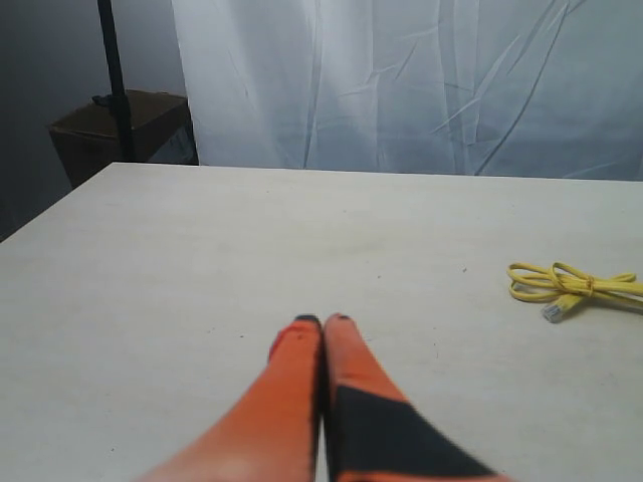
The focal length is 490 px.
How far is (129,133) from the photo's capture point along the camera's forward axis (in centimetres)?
84.0

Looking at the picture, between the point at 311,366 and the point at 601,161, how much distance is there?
805mm

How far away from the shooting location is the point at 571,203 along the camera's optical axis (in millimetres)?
599

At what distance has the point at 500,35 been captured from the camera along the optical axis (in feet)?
2.311

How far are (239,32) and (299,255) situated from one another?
407mm

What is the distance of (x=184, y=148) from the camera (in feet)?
3.224

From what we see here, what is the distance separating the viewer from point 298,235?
546 millimetres

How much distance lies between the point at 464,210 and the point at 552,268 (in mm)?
150

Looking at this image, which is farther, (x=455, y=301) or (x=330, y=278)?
(x=330, y=278)

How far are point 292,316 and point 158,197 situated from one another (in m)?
0.299

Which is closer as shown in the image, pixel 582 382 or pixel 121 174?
pixel 582 382

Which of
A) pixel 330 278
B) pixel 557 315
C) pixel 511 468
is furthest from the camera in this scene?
pixel 330 278

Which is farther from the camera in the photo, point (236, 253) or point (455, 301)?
point (236, 253)

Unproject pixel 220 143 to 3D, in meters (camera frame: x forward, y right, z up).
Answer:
(0.829, -0.167, 0.127)

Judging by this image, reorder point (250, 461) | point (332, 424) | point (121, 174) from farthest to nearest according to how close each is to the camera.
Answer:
point (121, 174)
point (332, 424)
point (250, 461)

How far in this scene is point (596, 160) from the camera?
0.761m

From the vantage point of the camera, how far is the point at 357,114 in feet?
2.591

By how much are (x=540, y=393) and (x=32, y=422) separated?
350 millimetres

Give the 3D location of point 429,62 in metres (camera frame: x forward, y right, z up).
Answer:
(0.737, 0.162, 0.231)

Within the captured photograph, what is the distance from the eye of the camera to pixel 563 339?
15.65 inches

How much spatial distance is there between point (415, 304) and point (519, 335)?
3.42 inches

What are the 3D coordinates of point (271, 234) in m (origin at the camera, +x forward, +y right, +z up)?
(0.547, -0.054, -0.018)

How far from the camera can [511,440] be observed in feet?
1.049
